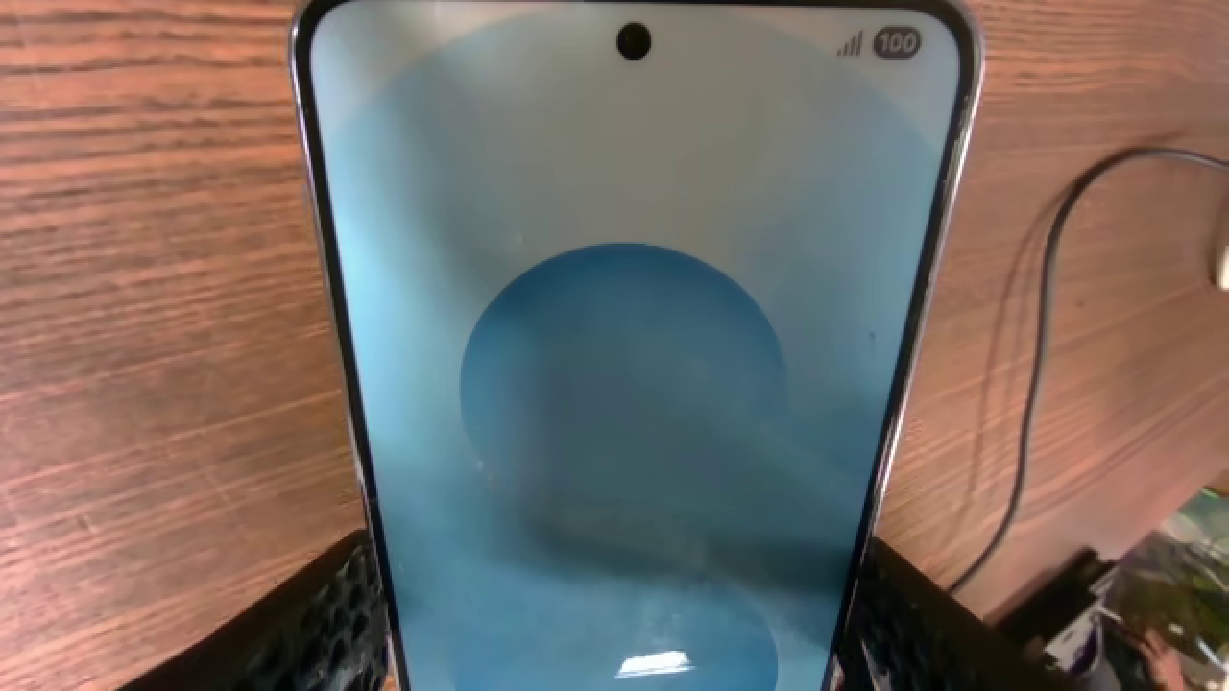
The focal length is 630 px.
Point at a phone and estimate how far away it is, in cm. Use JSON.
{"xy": [634, 183], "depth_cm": 7.4}
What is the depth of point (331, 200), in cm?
7.3
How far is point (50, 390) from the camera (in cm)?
10.1
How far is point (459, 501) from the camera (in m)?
0.09
